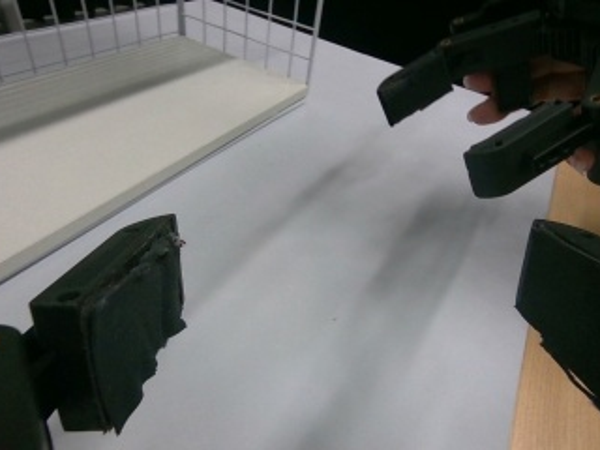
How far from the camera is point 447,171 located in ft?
1.077

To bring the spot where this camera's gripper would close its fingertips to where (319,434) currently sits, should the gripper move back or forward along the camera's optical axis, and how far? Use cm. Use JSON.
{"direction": "forward", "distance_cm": 5.0}

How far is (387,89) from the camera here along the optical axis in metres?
0.208

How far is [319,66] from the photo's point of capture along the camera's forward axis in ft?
1.490

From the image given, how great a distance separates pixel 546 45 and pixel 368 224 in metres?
0.135

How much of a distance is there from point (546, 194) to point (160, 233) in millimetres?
339

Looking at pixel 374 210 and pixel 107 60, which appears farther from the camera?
pixel 107 60

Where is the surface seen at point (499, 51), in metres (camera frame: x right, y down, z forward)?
(0.100, -0.087, 0.199)

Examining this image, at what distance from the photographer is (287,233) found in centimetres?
24.7

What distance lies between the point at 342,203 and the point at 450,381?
0.433 ft

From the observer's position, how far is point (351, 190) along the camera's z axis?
0.289 m

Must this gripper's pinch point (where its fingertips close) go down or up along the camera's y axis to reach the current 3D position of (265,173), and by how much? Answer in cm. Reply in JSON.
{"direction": "up", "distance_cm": 4.4}

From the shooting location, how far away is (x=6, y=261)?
0.189 m

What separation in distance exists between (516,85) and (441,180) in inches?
4.38

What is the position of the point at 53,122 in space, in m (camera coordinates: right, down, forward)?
(-0.162, -0.067, 0.271)

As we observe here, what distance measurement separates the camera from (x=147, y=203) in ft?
0.812

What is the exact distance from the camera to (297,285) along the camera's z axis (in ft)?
0.715

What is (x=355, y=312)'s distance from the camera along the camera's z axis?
211 millimetres

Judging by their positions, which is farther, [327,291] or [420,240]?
[420,240]

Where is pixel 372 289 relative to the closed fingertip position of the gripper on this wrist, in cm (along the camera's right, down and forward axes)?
(2.7, 2.8, 11.1)

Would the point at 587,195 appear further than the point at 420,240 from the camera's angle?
Yes

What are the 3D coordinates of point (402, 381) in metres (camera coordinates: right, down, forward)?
(0.047, 0.072, 0.186)

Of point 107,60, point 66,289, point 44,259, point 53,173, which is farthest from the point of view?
point 107,60

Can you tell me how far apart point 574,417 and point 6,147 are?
34.9 centimetres

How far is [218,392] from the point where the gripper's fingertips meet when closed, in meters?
0.097

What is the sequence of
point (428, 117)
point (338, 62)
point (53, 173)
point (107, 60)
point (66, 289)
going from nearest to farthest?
point (66, 289) → point (53, 173) → point (107, 60) → point (428, 117) → point (338, 62)

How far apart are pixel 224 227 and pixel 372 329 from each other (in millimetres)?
103
